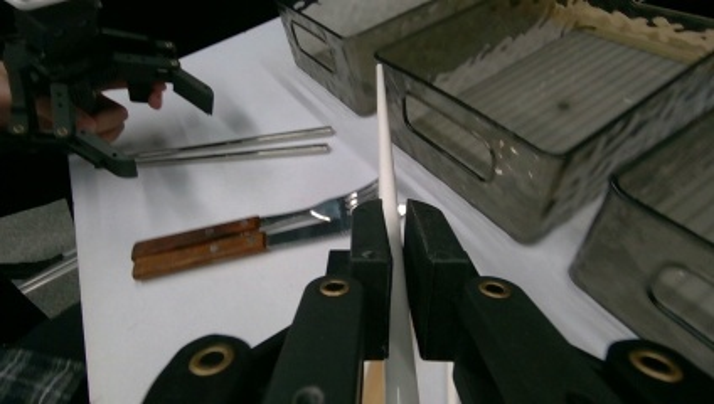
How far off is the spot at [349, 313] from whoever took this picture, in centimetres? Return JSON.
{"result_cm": 6.2}

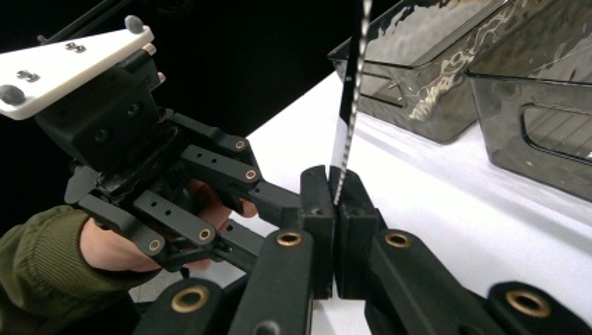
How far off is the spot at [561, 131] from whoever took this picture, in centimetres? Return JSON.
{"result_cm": 15.2}

